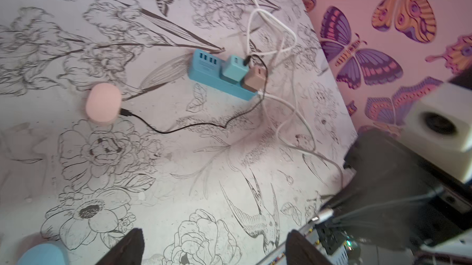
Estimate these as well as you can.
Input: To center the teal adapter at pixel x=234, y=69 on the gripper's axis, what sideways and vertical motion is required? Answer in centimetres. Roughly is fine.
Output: Shift 3 cm right and 5 cm up.
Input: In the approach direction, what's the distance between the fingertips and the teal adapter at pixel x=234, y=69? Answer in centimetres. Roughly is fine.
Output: Looks like 29 cm.
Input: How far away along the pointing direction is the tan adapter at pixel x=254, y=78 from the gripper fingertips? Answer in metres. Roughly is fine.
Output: I'd say 0.30 m.
